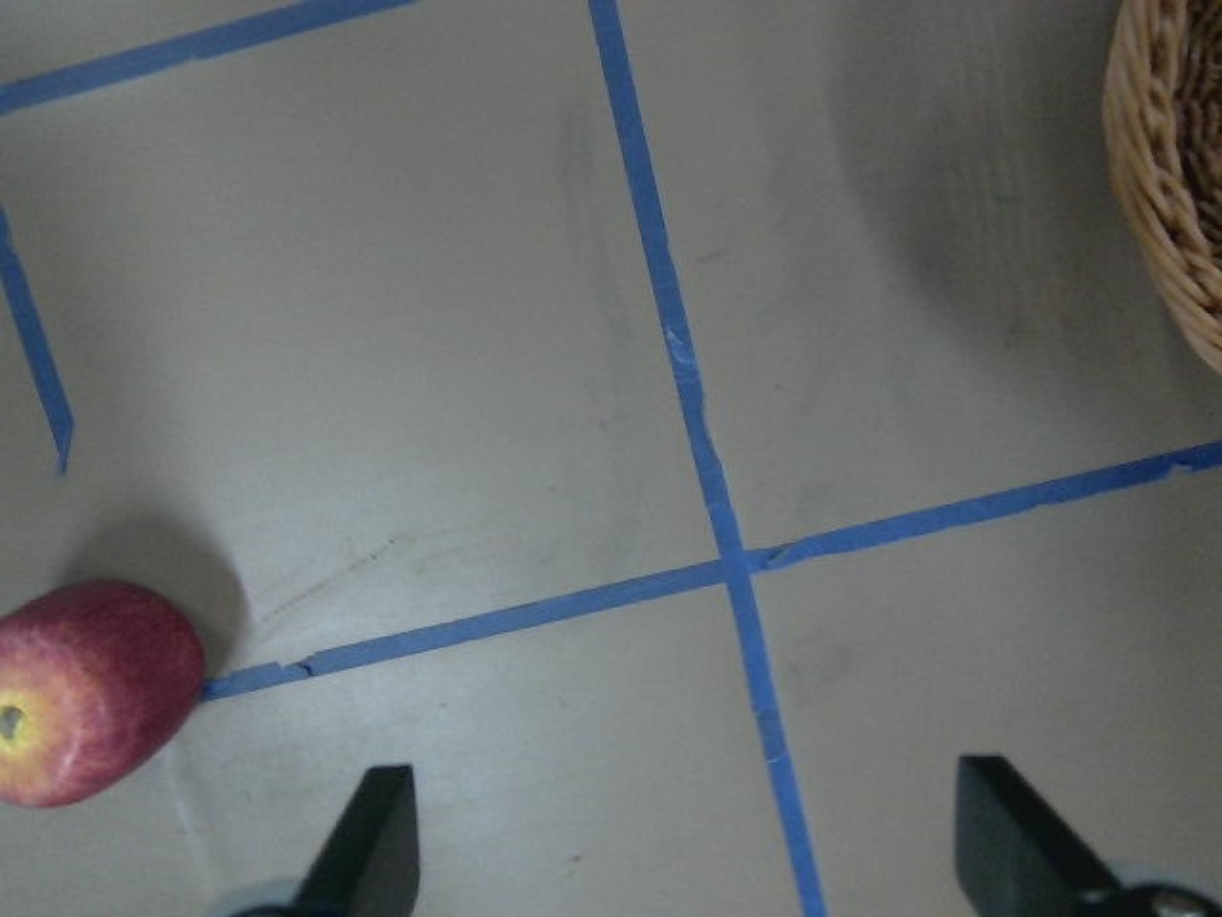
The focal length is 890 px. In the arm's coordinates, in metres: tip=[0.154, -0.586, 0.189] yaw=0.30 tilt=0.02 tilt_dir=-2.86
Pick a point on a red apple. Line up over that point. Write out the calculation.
Red apple: pixel (100, 658)
Where the gripper would land: (655, 551)
Error right in the picture ≈ -0.197 m
Error up in the picture ≈ -0.025 m
Picture right, in the arm's axes = (cos(yaw), sin(yaw)) = (cos(0.30), sin(0.30)) = (0.955, 0.296)
Picture up, in the arm's axes = (-sin(yaw), cos(yaw)) = (-0.296, 0.955)
Move = error right × picture right + error up × picture up = -0.197 × (0.955, 0.296) + (-0.025) × (-0.296, 0.955) = (-0.181, -0.082) m
New position = tip + move = (0.154, -0.586) + (-0.181, -0.082) = (-0.027, -0.668) m
Distance to move = √((-0.181)² + (-0.082)²) = 0.199 m
Lined up already (within 0.02 m)? 0.199 ≥ 0.02, so no
